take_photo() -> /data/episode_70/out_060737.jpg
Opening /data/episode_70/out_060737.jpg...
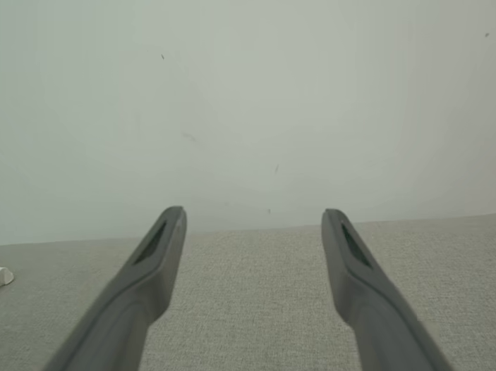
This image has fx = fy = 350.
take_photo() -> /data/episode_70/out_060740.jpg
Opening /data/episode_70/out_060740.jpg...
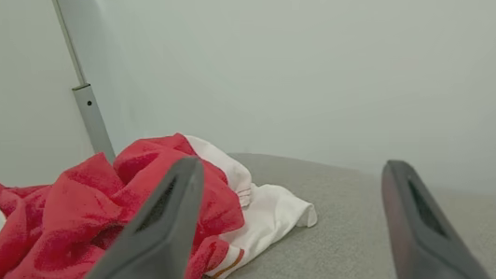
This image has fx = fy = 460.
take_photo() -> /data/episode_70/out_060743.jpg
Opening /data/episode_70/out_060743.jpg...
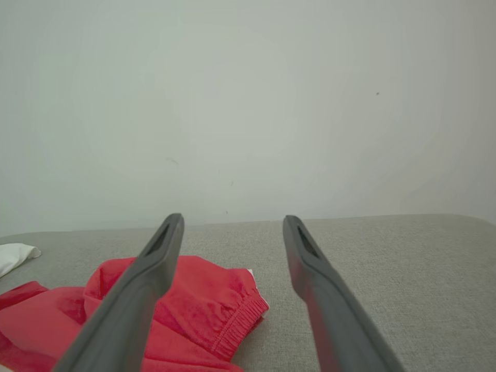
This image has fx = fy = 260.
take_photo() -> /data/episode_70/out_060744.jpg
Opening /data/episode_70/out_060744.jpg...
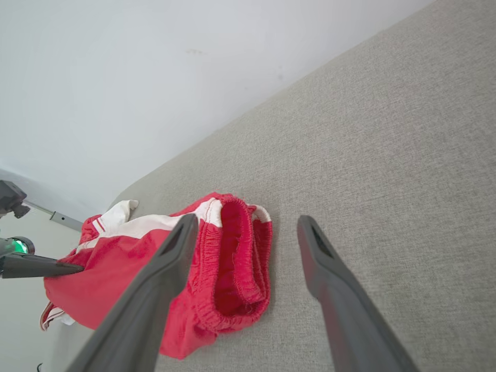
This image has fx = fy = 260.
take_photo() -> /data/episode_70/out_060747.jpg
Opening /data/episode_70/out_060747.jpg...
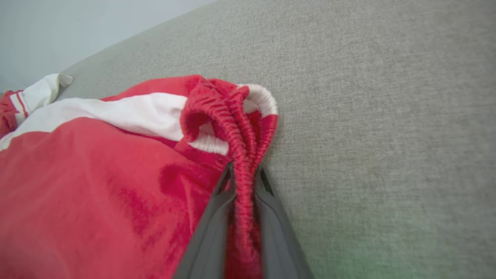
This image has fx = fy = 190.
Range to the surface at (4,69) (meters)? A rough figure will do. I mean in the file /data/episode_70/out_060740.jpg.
0.95 m
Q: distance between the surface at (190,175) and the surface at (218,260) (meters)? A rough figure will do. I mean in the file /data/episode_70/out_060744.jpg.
0.24 m
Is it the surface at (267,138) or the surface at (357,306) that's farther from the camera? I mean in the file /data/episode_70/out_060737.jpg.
The surface at (267,138)
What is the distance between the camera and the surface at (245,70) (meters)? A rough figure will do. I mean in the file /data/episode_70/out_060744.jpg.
0.62 m
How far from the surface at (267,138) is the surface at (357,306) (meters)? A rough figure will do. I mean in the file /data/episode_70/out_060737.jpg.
0.58 m
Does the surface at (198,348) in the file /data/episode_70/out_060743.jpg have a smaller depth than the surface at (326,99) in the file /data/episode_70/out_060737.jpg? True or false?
True
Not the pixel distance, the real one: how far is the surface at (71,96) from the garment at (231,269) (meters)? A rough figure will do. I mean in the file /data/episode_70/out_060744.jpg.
0.81 m
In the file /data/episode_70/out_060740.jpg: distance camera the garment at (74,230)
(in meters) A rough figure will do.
0.31 m
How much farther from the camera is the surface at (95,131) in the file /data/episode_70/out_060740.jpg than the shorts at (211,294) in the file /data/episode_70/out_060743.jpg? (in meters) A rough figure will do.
0.86 m
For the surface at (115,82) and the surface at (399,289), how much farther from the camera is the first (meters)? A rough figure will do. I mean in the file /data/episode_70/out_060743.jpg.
0.36 m
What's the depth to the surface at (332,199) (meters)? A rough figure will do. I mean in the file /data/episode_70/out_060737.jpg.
0.68 m
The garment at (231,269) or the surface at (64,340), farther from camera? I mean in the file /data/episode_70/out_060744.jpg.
The surface at (64,340)
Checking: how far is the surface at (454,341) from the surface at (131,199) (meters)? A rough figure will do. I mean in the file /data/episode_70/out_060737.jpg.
0.66 m
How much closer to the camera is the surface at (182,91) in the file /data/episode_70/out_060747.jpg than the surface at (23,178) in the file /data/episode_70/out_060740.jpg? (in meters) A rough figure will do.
0.90 m
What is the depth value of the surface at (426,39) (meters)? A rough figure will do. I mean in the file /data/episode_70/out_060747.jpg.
0.11 m
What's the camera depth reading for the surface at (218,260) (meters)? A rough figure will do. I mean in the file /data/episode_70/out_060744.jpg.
0.20 m
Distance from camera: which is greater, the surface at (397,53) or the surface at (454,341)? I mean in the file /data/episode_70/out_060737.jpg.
The surface at (397,53)
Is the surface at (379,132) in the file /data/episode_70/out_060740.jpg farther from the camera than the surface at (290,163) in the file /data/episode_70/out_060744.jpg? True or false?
True
